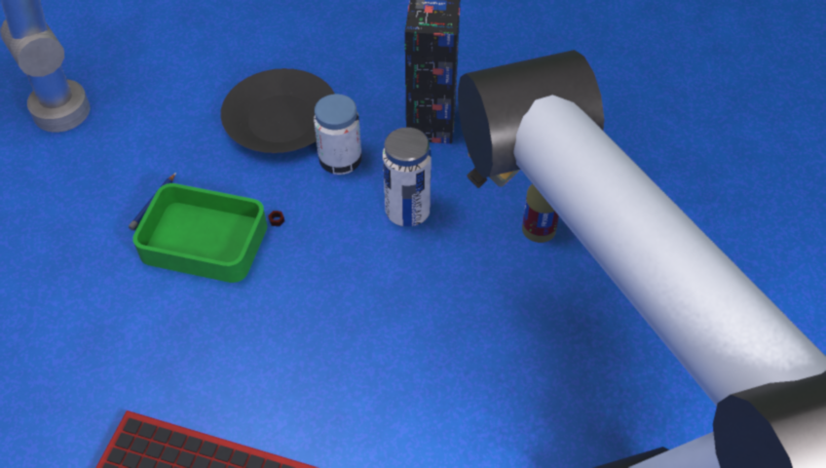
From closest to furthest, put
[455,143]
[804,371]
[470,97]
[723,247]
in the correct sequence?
[804,371]
[470,97]
[723,247]
[455,143]

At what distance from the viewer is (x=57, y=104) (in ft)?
4.437

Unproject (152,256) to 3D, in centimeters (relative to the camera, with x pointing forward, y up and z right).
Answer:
(121.1, -2.9, -33.5)

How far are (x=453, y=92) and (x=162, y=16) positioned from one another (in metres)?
0.552

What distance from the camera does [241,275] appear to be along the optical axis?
1.209m

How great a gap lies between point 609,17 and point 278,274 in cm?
70.4

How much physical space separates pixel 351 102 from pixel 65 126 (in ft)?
1.424

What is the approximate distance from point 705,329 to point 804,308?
2.189ft

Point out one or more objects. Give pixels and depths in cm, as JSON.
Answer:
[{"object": "tray", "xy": [201, 232], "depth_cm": 126.0}, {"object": "plate", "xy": [274, 110], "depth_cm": 139.4}]

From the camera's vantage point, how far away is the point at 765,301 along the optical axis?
23.68 inches

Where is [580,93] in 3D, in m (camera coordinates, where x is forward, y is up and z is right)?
(0.785, 0.117, 0.139)

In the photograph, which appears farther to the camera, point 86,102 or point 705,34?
point 705,34

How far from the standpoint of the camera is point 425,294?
1202 mm

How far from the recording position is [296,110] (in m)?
1.394

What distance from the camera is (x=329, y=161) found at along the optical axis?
1298 mm

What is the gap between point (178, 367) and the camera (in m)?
1.141

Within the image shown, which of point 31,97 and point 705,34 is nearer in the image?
point 31,97

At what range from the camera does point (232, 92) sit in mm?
1391
